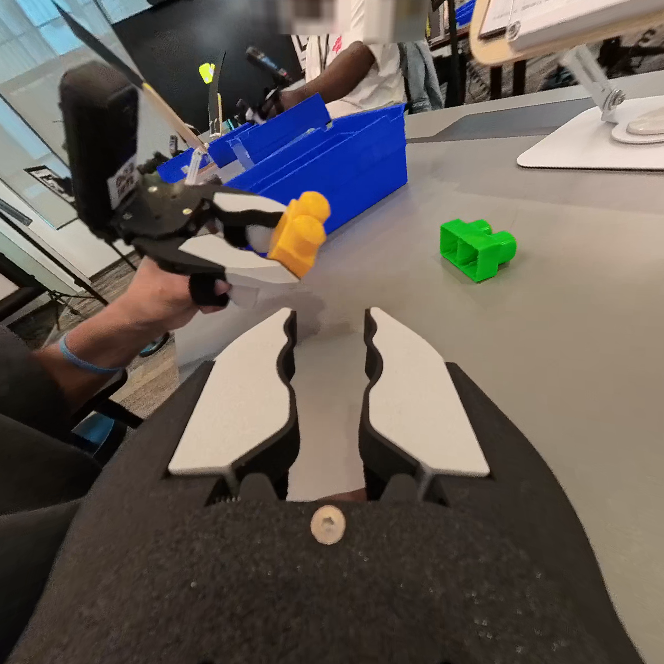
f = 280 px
Of the pair the grey table at <538, 359> and the person at <359, 79>, the one farther out is the person.
Of the pair pixel <469, 55> and pixel <29, 190>, the one farther out is pixel <29, 190>.
Of the pair pixel <341, 506> and pixel <7, 36>, the one farther out is pixel <7, 36>.
Of the pair pixel <529, 121> and pixel <201, 307>, the one farther out is pixel <529, 121>.
